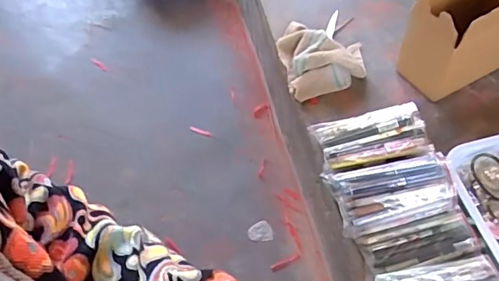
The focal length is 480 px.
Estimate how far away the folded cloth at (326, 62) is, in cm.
88.1
